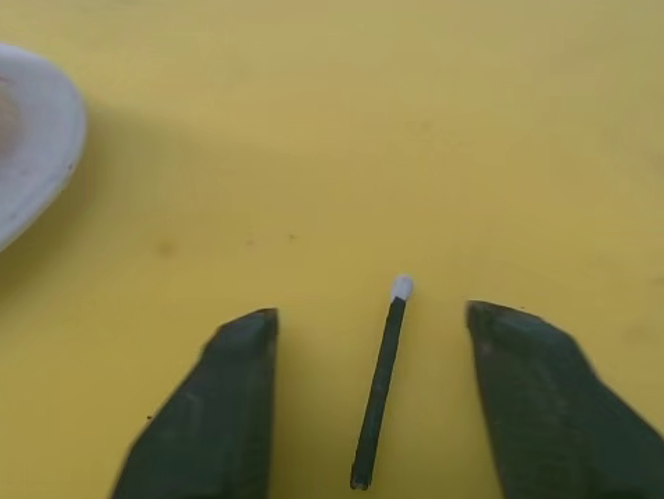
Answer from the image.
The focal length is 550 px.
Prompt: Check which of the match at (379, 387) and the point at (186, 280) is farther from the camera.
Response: The point at (186, 280)

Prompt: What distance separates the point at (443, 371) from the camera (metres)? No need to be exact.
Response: 0.10 meters

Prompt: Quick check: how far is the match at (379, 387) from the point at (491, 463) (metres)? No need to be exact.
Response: 0.02 meters

